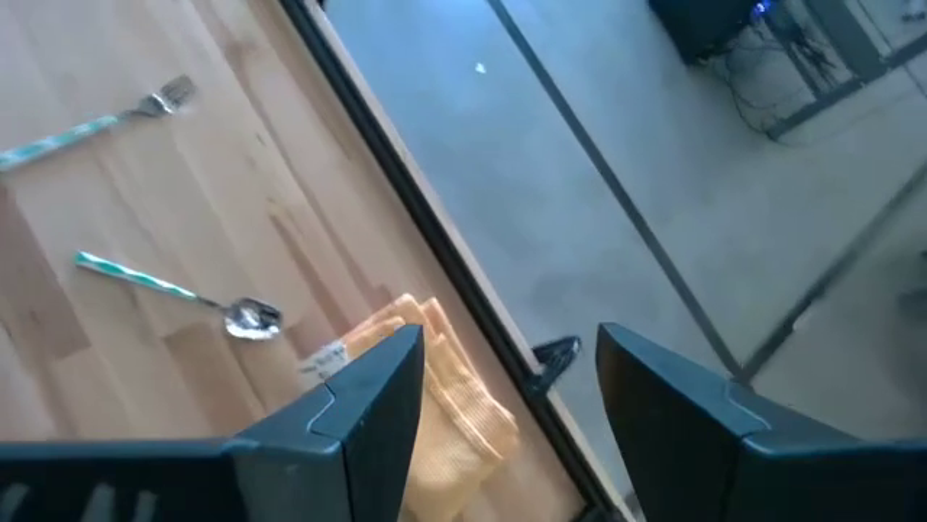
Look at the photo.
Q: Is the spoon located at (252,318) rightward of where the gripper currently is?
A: No
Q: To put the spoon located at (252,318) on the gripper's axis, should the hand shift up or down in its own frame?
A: Down
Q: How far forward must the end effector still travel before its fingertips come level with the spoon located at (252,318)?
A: Around 0.302m
